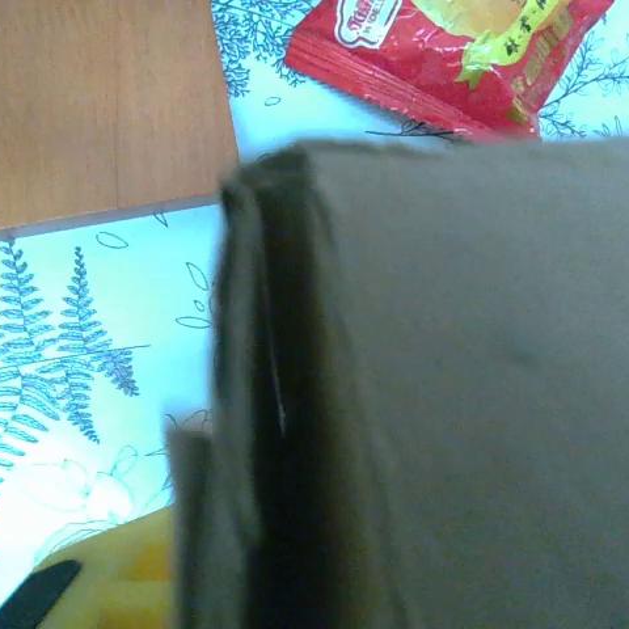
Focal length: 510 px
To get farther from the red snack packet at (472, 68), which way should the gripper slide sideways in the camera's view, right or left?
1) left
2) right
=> 1
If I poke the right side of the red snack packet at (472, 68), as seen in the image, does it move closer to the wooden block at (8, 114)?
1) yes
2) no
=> 1
